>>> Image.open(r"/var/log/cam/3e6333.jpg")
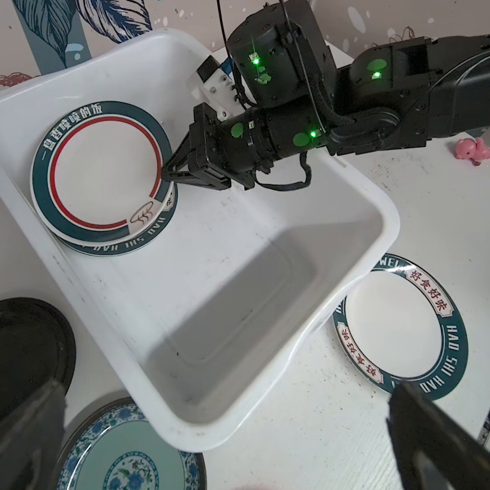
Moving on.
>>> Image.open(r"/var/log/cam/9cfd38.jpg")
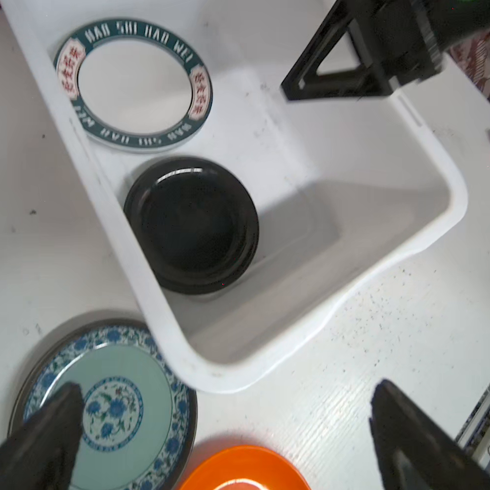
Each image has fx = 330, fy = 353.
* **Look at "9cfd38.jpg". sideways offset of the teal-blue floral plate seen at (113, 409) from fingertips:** left 0.098 m
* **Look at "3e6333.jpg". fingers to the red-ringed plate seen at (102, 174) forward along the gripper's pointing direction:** 0.361 m
